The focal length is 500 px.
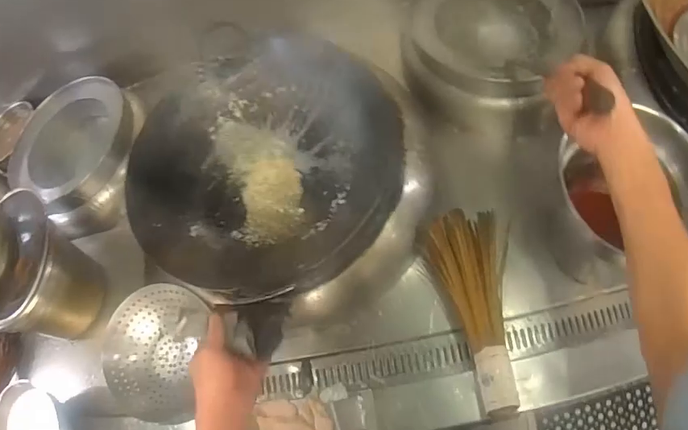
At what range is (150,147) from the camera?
784 mm

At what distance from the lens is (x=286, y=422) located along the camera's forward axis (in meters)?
0.672

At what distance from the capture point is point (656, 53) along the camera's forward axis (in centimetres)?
72.6

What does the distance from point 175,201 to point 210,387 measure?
1.204 feet

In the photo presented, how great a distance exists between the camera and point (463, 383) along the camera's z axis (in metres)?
0.671

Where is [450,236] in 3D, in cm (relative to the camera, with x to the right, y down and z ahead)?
(15.9, 3.1, 73.0)

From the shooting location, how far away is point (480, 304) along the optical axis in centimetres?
67.1

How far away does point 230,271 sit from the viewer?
2.340 feet

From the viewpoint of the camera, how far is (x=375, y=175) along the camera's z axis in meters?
0.708

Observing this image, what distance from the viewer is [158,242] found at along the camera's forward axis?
70.1 centimetres

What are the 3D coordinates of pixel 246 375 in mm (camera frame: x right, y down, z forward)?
(-107, 179, 524)

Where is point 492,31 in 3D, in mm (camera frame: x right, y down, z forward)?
(260, -318, 788)

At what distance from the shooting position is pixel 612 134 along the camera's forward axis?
1.445 ft
